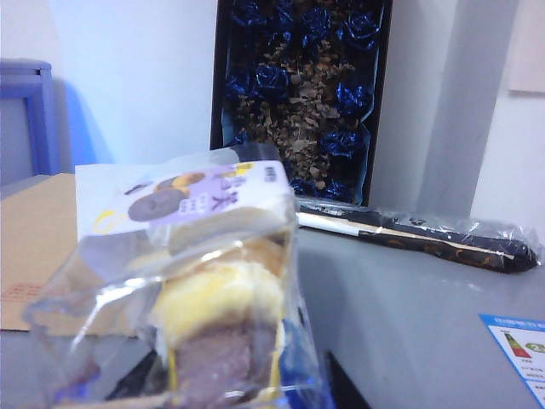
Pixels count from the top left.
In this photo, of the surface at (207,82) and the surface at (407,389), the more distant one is the surface at (207,82).
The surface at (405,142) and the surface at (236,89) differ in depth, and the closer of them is the surface at (236,89).
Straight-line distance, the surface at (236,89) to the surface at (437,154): 30.8 cm.
